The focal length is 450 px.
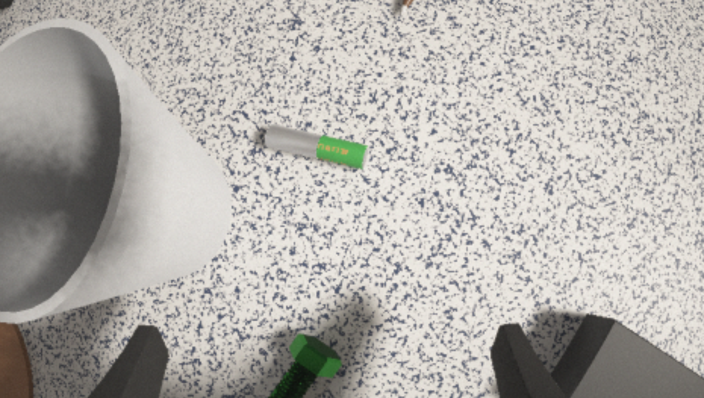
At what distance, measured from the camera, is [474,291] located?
0.178m

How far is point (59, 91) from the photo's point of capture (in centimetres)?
13.7

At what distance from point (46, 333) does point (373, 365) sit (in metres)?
0.177

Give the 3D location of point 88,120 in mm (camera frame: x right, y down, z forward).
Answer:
(-107, -32, 158)

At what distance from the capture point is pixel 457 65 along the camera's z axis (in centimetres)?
19.4

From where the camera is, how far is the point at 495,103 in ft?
0.621

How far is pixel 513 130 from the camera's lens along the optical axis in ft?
0.612

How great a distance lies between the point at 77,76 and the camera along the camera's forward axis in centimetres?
13.3

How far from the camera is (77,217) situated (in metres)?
0.170

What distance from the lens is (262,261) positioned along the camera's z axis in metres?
0.190

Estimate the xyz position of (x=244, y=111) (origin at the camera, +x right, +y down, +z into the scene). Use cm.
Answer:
(-5.0, -4.1, 20.2)

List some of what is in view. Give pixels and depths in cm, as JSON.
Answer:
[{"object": "bolt", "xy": [294, 385], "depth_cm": 16.7}, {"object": "cup", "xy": [59, 180], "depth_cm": 16.0}, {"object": "battery", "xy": [317, 146], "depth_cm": 18.4}, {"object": "block", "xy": [636, 394], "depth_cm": 13.6}]
